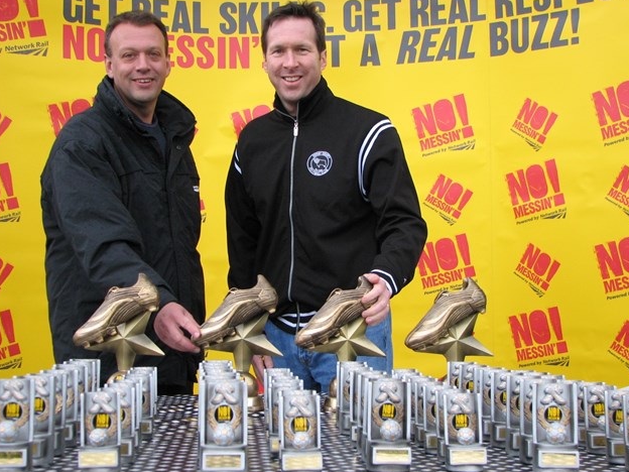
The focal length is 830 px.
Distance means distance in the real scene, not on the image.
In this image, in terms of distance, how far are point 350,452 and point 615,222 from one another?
2.46 meters

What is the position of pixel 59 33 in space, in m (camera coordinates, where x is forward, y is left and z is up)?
(3.80, 1.17, 0.93)

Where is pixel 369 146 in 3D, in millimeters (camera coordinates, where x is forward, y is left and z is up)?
(2553, -169, 274)

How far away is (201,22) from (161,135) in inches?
57.7

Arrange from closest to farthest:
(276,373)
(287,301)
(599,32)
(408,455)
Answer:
(408,455)
(276,373)
(287,301)
(599,32)

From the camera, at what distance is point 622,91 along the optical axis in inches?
146

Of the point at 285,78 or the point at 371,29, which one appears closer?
the point at 285,78

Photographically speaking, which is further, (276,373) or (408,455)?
(276,373)

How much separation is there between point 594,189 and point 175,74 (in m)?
2.02

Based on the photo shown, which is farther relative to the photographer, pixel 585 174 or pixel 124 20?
pixel 585 174

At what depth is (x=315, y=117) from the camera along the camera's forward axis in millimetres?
2656

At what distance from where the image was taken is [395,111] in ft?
13.1

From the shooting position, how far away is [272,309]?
219cm

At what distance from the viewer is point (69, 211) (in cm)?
218

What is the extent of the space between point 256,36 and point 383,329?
78.8 inches

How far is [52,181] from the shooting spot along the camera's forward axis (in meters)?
2.31

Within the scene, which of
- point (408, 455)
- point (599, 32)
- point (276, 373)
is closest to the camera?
point (408, 455)

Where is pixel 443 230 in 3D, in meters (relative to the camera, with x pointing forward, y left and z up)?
(4.00, -0.62, 0.03)

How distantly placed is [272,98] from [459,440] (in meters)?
2.71

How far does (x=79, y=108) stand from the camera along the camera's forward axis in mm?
3805

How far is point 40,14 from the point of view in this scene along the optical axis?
376cm

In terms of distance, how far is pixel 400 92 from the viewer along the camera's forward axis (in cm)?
401

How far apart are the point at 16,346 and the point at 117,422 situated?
94.0 inches
